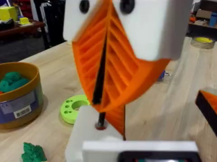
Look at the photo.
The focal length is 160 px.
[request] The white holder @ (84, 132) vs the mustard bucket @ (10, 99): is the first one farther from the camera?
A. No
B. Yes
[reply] A. No
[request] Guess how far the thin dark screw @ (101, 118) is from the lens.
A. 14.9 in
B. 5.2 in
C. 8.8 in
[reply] B. 5.2 in
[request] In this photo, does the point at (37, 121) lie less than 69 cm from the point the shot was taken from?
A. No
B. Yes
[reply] B. Yes
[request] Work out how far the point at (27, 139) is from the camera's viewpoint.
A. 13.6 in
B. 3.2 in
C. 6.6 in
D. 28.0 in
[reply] A. 13.6 in
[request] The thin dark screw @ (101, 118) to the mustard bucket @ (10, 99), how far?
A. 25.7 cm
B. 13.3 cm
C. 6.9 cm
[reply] A. 25.7 cm
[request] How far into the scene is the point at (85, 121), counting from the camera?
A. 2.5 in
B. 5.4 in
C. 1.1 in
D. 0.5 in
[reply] B. 5.4 in
